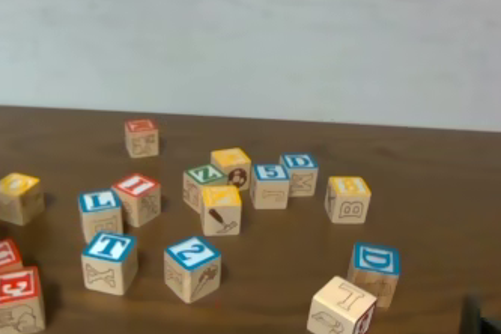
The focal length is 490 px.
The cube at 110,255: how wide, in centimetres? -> ~3.7 centimetres.
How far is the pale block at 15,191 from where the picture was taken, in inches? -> ~15.7 inches.
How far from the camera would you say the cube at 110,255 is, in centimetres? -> ~33.2 centimetres.
